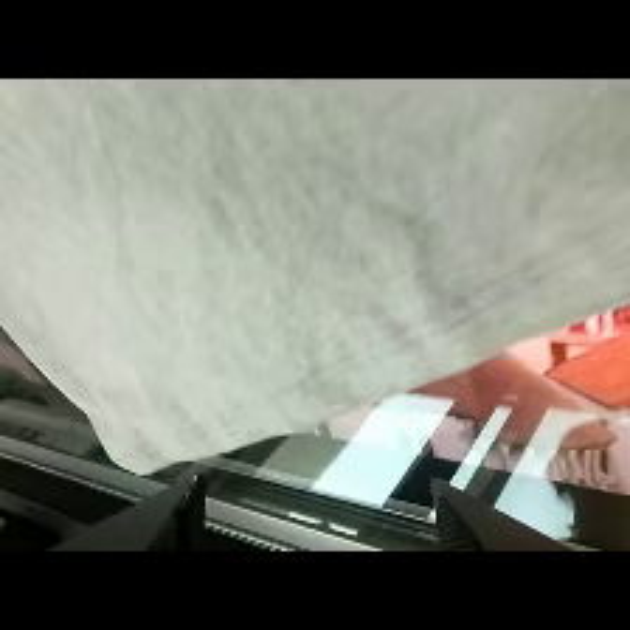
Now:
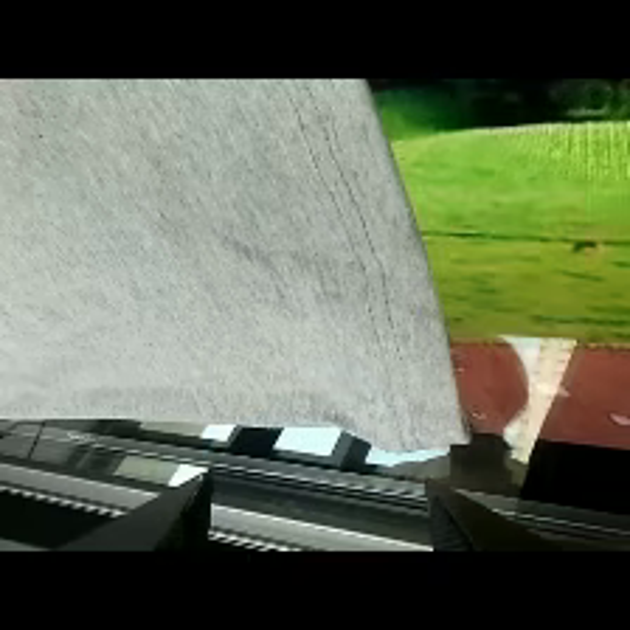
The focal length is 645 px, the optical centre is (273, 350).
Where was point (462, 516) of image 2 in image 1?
on the gripper
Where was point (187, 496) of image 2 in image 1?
on the gripper
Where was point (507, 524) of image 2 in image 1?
on the gripper
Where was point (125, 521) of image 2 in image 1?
on the gripper
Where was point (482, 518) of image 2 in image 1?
on the gripper
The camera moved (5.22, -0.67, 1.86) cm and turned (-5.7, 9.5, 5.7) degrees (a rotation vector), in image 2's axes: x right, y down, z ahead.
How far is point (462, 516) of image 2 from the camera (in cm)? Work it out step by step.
Same point in image 1: it moves with the camera, so can't triangulate
Estimated depth ~ 16.0 cm
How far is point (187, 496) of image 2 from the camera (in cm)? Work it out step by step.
Same point in image 1: it moves with the camera, so can't triangulate
Estimated depth ~ 17.2 cm
